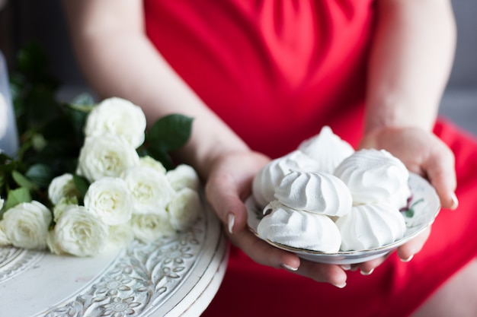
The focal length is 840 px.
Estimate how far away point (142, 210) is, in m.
0.755
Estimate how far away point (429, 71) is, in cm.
95.5
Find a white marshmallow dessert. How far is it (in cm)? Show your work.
Position in the image: (315, 193)
Endpoints: (276, 186), (352, 201)
Span in the image = √((352 - 276)² + (201 - 186)²) = 77 px
True span ≈ 6.5 cm
Depth = focal length · true span / span in the image = 840 · 6.5 / 77 = 70.9 cm
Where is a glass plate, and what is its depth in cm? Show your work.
Position in the image: (411, 217)
Endpoints: (259, 237), (439, 210)
Span in the image = √((439 - 259)² + (237 - 210)²) = 182 px
True span ≈ 16.1 cm
Depth = focal length · true span / span in the image = 840 · 16.1 / 182 = 74.3 cm
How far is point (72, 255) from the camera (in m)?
0.737
